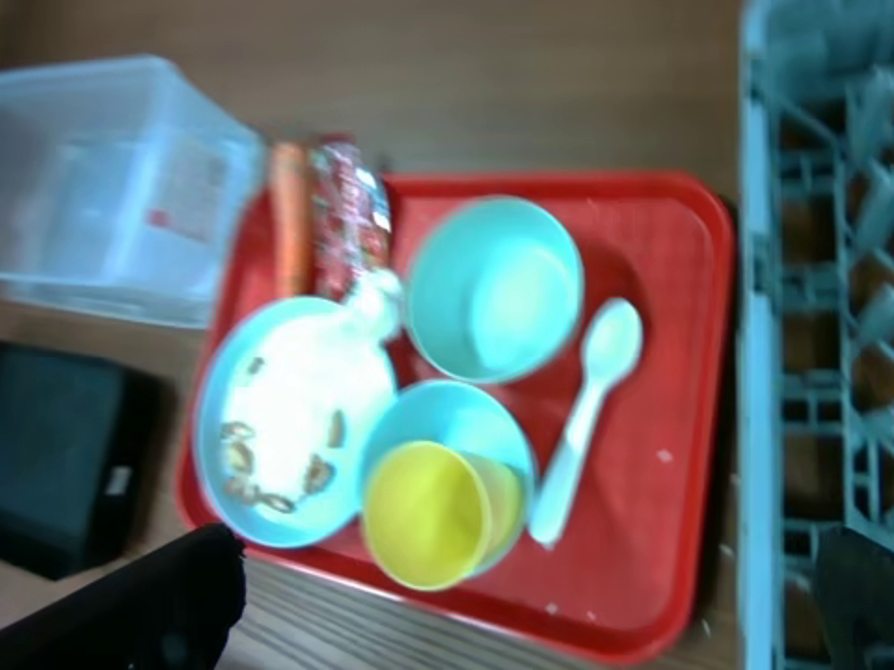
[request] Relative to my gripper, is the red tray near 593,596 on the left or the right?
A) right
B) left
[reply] A)
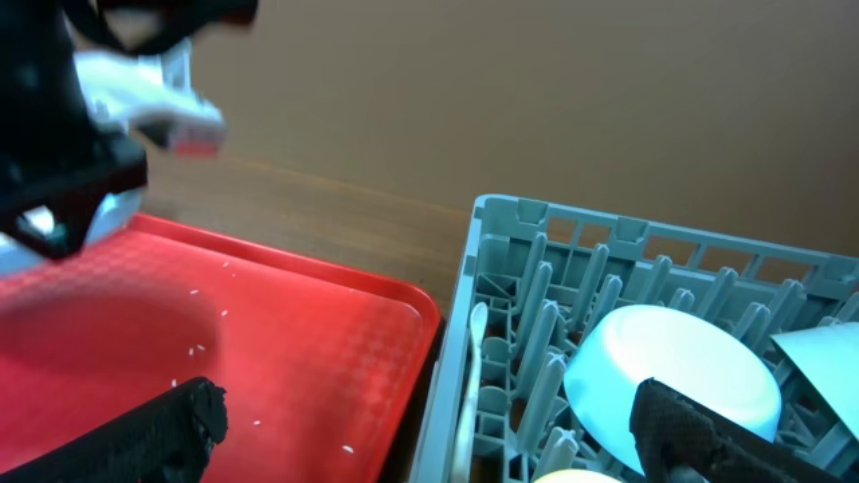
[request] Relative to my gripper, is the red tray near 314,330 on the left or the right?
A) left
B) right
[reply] A)
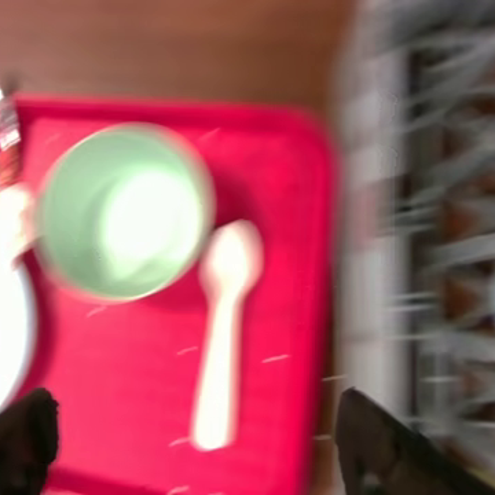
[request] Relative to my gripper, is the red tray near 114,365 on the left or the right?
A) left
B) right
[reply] A)
